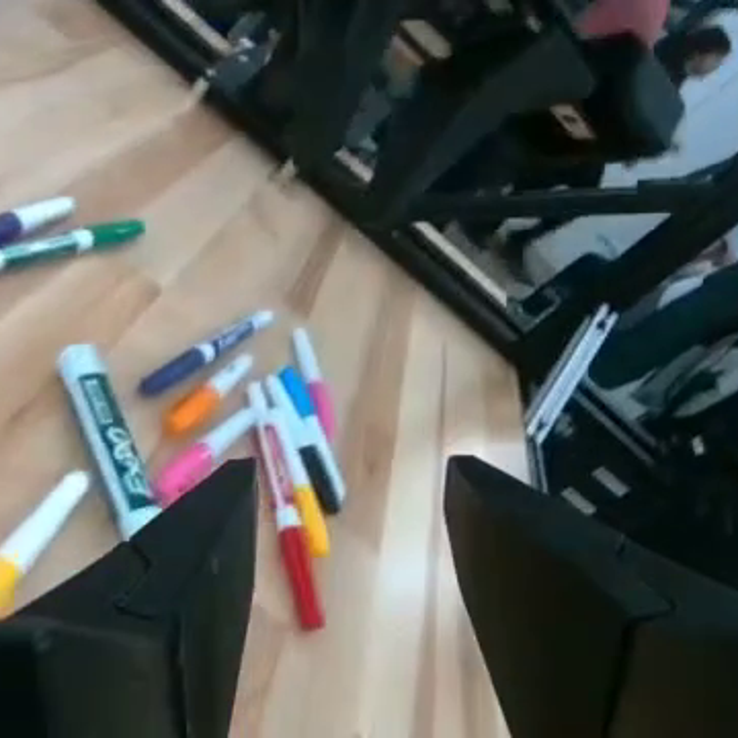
**Question:** lateral delta fingertips to the green-capped marker seen at (85, 238)
**Answer:** Left by 12.3 cm

**Question:** Teleop check — nudging the hand 10 cm forward, would it still be short of the green-capped marker seen at (85, 238)?
**Answer:** Yes

**Question:** In the camera on the hand, the green-capped marker seen at (85, 238) is how much up or down from the gripper center line?
**Answer:** Up by 0.4 cm

